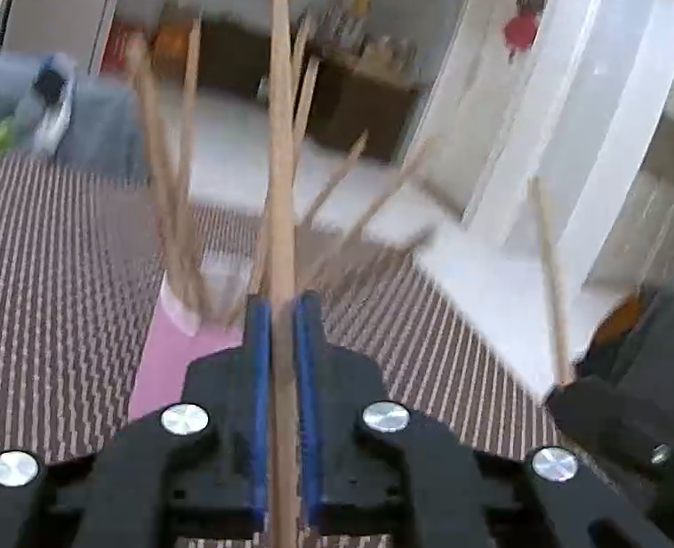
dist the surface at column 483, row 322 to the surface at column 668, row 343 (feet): 5.2
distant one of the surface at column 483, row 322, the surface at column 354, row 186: surface at column 354, row 186
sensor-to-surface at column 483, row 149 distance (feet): 11.7
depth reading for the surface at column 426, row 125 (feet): 12.4
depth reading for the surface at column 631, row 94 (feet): 9.6
